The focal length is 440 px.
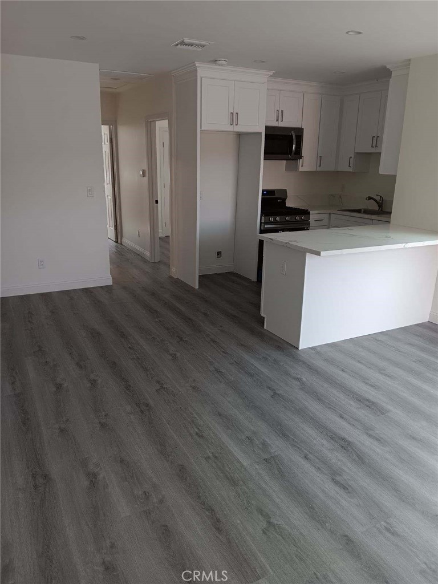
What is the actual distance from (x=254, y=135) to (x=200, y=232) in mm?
1475

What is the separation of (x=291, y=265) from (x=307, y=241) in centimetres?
25

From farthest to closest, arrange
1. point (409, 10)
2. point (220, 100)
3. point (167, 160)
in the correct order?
point (167, 160) > point (220, 100) > point (409, 10)

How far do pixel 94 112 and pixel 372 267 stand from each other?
356cm

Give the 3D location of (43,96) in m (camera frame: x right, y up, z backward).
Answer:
(-1.92, 2.14, -4.79)

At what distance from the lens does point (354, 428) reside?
110 inches

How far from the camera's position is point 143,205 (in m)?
6.76

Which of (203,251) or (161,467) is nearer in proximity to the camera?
(161,467)

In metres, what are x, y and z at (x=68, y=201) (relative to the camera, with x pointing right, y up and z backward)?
(-1.78, 1.07, -5.18)

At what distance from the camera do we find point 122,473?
2371mm

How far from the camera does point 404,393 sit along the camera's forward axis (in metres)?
3.23

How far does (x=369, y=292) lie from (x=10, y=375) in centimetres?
318

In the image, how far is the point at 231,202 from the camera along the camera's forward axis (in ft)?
20.4

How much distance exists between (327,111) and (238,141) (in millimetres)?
1344

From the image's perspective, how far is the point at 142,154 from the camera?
256 inches

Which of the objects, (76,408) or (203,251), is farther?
(203,251)

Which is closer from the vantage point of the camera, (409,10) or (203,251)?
(409,10)

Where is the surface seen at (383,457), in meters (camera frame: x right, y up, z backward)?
(0.96, -0.96, -2.54)

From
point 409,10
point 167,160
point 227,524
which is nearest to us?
point 227,524

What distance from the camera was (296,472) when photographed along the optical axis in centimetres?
240

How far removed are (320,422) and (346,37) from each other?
307cm

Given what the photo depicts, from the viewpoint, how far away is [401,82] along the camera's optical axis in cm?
459

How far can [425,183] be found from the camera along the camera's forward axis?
4477mm
